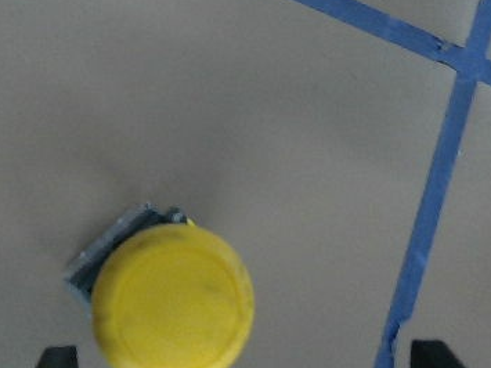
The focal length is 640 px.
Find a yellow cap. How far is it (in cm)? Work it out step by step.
Position in the image: (173, 303)
Edges: (93, 308), (253, 308)
Apparent size = 253 − 93 = 160 px
Physical size ≈ 4.0 cm
Distance from the camera = focal length × physical size / apparent size = 640 × 4.0 / 160 = 16.0 cm
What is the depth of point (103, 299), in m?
0.153
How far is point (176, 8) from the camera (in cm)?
23.9
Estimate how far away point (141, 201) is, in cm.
23.2
